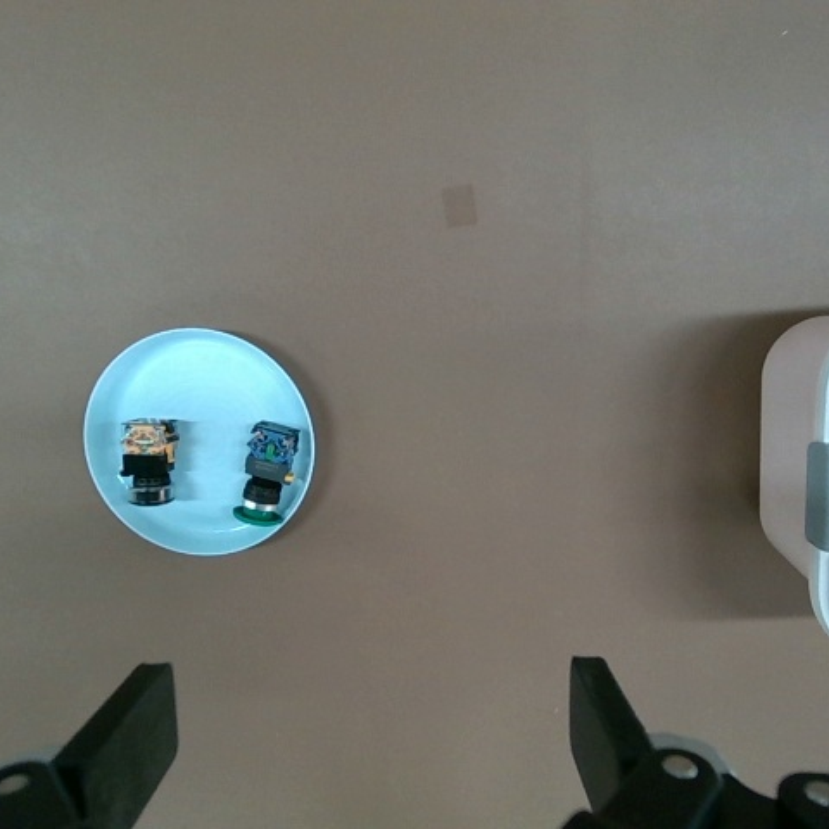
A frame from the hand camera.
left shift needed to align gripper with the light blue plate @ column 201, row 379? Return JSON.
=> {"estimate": true}
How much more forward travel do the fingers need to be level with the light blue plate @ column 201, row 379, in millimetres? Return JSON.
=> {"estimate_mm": 380}
